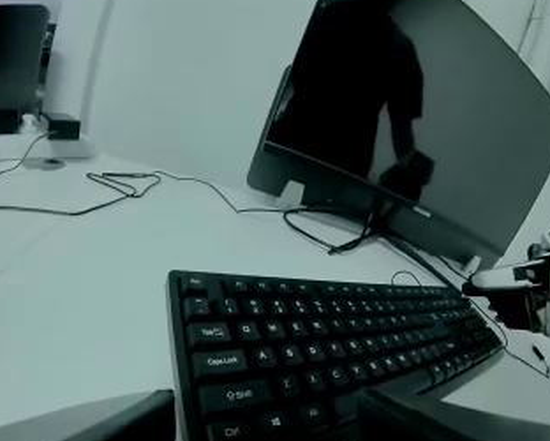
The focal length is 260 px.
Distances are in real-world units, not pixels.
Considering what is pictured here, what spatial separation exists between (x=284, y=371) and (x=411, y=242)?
551 millimetres

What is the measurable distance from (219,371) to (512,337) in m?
0.56

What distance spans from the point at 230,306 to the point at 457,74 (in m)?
0.49

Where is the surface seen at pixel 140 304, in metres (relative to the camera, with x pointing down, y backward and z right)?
(0.063, -0.185, -0.104)

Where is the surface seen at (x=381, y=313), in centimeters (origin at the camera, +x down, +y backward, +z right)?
(8.7, -23.6, 10.3)

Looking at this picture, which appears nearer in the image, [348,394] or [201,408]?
[201,408]

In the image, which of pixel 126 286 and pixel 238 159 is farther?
pixel 238 159

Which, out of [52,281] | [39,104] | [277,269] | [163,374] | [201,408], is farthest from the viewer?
[39,104]

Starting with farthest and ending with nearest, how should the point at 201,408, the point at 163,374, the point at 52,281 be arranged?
the point at 52,281
the point at 163,374
the point at 201,408

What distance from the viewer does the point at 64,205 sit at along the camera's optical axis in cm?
26.5

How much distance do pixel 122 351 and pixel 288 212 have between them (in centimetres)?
39.5

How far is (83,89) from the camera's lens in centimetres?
46.7

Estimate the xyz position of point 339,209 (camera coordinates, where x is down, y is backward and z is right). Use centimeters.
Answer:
(-2.6, -56.0, 13.6)

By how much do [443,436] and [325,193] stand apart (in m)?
0.51

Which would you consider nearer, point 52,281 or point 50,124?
point 52,281

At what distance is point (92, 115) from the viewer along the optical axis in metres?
0.50

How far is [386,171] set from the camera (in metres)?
0.43

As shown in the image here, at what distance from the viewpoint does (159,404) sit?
6.4 cm

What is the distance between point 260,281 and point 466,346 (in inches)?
10.03

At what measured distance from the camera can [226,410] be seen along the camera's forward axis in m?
0.11

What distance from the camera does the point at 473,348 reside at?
0.834ft

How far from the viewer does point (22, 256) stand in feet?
0.57

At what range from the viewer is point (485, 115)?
0.41 meters
